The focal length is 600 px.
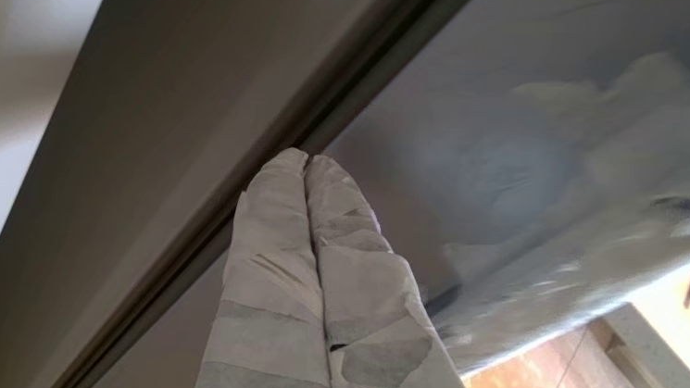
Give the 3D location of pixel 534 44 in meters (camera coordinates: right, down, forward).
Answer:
(0.038, -0.031, 0.133)

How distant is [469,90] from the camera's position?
5.56 inches

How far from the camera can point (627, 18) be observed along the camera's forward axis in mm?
128

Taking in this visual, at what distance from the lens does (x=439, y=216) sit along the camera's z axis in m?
0.16

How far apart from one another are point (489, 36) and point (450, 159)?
0.105 feet

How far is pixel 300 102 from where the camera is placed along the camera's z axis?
5.98 inches

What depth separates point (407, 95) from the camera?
14.5cm

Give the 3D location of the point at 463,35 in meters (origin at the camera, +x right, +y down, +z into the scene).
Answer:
(0.024, -0.034, 0.134)

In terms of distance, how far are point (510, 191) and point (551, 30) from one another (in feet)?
0.14

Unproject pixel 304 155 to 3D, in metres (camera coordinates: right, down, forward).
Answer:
(-0.011, -0.010, 0.152)

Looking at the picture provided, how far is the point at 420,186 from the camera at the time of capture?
15.9 cm

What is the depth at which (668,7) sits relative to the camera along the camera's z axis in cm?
12.8

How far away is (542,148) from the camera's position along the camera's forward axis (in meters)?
0.15

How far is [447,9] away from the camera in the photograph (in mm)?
132
